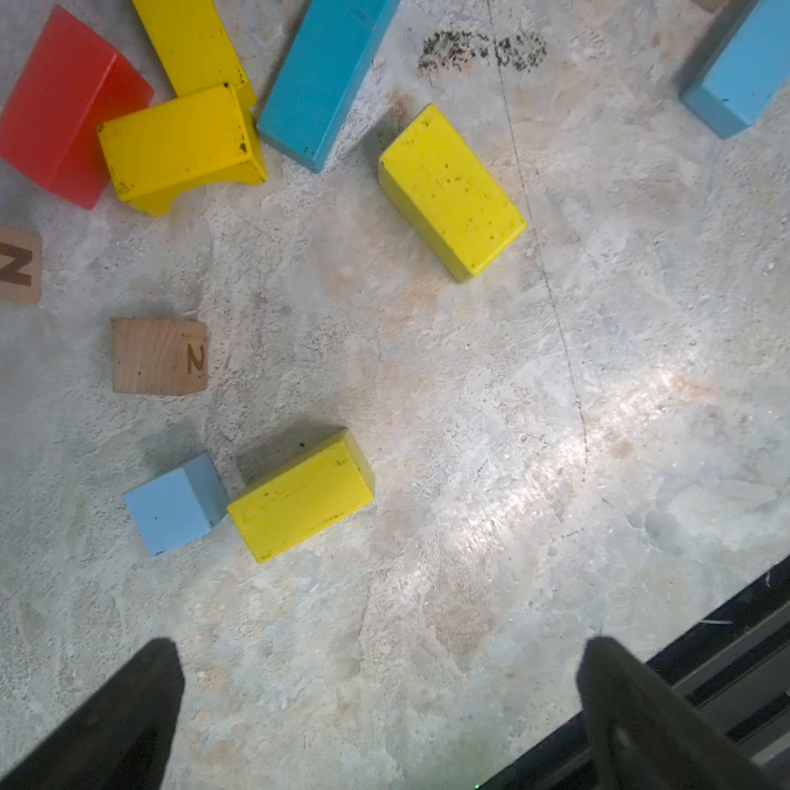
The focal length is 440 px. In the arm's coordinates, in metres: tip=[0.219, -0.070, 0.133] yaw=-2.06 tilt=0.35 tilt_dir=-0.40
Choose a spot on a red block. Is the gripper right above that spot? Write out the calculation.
Red block: pixel (77, 86)
Where the gripper would land: (388, 477)
Error right in the image ≈ -0.121 m
Error up in the image ≈ 0.154 m
Image right, in the arm's axes = (cos(yaw), sin(yaw)) = (cos(-2.06), sin(-2.06)) = (-0.470, -0.883)
Image up, in the arm's axes = (-sin(yaw), cos(yaw)) = (0.883, -0.470)
Move = error right × image right + error up × image up = -0.121 × (-0.470, -0.883) + 0.154 × (0.883, -0.470) = (0.193, 0.034) m
Target = tip + move = (0.219, -0.070) + (0.193, 0.034) = (0.412, -0.036) m
Distance to move = √(0.193² + 0.034²) = 0.196 m
Lined up (within 0.02 m)? 0.196 ≥ 0.02, so no
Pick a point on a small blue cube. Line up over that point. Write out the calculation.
Small blue cube: pixel (178, 505)
Where the gripper would land: (388, 477)
Error right in the image ≈ -0.089 m
Error up in the image ≈ -0.003 m
Image right, in the arm's axes = (cos(yaw), sin(yaw)) = (cos(-2.06), sin(-2.06)) = (-0.470, -0.883)
Image up, in the arm's axes = (-sin(yaw), cos(yaw)) = (0.883, -0.470)
Move = error right × image right + error up × image up = -0.089 × (-0.470, -0.883) + (-0.003) × (0.883, -0.470) = (0.039, 0.080) m
Target = tip + move = (0.219, -0.070) + (0.039, 0.080) = (0.258, 0.010) m
Distance to move = √(0.039² + 0.080²) = 0.089 m
Lined up before moving (within 0.02 m)? 0.089 ≥ 0.02, so no
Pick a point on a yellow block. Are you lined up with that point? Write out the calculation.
Yellow block: pixel (437, 182)
Where the gripper would land: (388, 477)
Error right in the image ≈ 0.019 m
Error up in the image ≈ 0.120 m
Image right, in the arm's axes = (cos(yaw), sin(yaw)) = (cos(-2.06), sin(-2.06)) = (-0.470, -0.883)
Image up, in the arm's axes = (-sin(yaw), cos(yaw)) = (0.883, -0.470)
Move = error right × image right + error up × image up = 0.019 × (-0.470, -0.883) + 0.120 × (0.883, -0.470) = (0.097, -0.073) m
Target = tip + move = (0.219, -0.070) + (0.097, -0.073) = (0.316, -0.143) m
Distance to move = √(0.097² + (-0.073)²) = 0.121 m
Lined up (within 0.02 m)? 0.121 ≥ 0.02, so no
